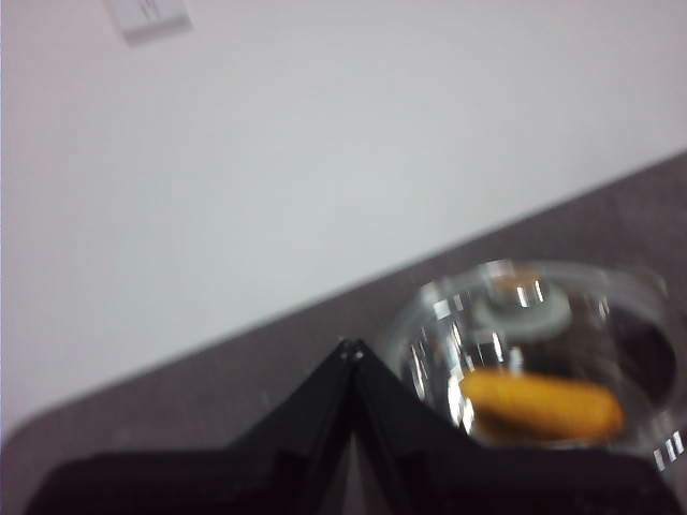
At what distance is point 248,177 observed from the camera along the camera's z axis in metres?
0.736

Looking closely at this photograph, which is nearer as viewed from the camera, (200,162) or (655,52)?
(200,162)

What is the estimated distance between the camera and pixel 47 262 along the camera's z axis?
2.242ft

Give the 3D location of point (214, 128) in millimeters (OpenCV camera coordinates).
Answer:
(-195, -186, 696)

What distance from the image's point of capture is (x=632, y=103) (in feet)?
3.063

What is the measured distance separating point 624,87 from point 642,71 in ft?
0.155

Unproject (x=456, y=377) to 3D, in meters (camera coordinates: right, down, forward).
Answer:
(0.102, 0.115, 0.473)

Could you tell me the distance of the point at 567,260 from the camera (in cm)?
74.4

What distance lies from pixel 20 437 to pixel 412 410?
0.811 metres

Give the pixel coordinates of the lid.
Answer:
(537, 343)

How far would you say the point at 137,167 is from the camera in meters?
0.682

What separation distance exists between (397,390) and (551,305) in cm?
29.6

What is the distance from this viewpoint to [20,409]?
0.733m

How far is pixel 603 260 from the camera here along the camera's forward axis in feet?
2.356

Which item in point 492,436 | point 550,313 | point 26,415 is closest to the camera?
point 550,313

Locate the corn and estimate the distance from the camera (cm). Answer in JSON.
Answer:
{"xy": [541, 402], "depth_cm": 40.4}

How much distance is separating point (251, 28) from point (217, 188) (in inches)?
8.92

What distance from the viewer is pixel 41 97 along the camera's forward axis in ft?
2.022

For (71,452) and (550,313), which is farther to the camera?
(71,452)
